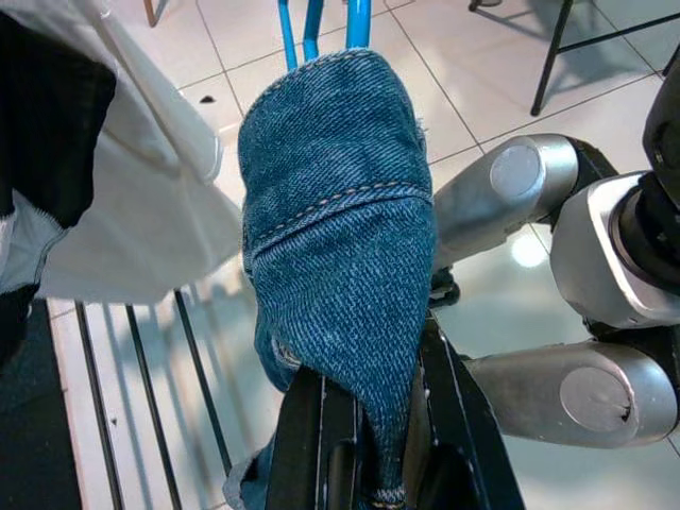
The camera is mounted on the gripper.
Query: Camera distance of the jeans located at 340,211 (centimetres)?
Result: Around 8.4 cm.
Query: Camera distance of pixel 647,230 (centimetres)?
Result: Around 28.7 cm.
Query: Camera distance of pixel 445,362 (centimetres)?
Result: Around 7.7 cm.
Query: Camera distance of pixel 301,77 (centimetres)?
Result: Around 9.7 cm.
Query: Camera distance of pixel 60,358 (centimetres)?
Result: Around 96.3 cm.
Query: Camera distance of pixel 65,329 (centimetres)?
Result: Around 98.5 cm.
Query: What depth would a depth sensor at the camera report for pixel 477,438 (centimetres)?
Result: About 6.6 cm from the camera.
